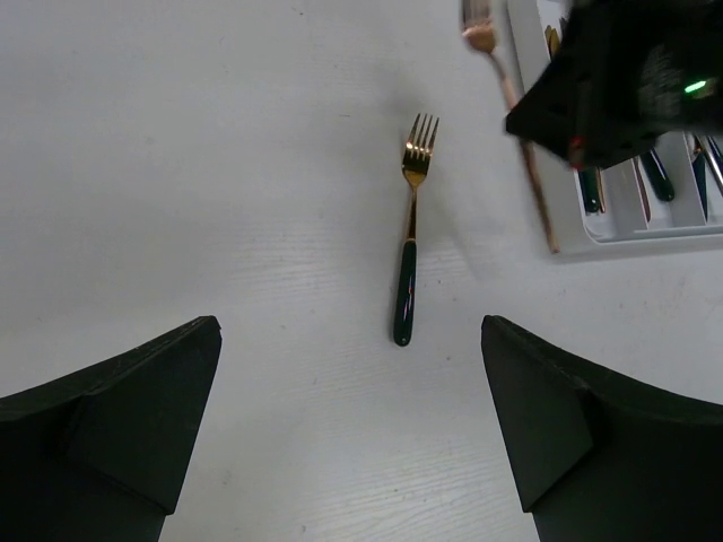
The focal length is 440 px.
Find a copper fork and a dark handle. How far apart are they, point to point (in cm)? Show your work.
Copper fork: at (420, 143), depth ≈ 38.0 cm
Dark handle: at (408, 276), depth ≈ 35.0 cm
Gap across the image ≈ 11.5 cm
Depth gap = 38.0 - 35.0 = 3.0 cm
Distance = sqrt(gap across the image^2 + depth gap^2) = sqrt(11.5^2 + 3.0^2) = 11.9 cm
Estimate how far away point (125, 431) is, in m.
0.093
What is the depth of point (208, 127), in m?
0.326
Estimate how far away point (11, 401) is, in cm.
8.0
